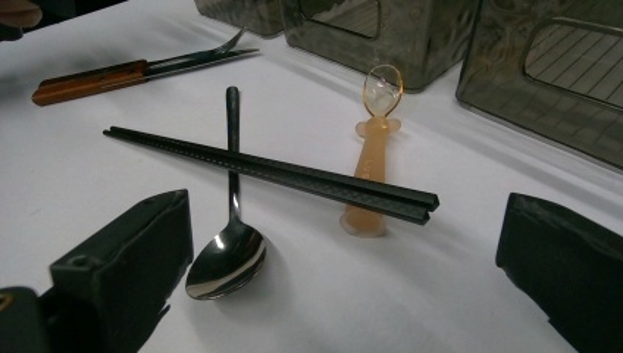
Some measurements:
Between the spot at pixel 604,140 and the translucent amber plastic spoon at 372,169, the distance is 5 inches.
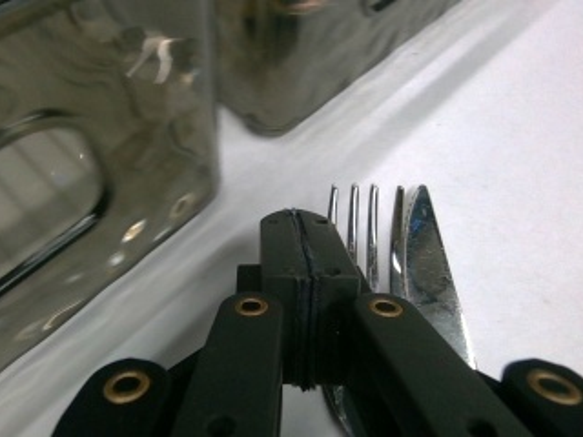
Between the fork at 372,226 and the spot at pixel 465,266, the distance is 1 inch.
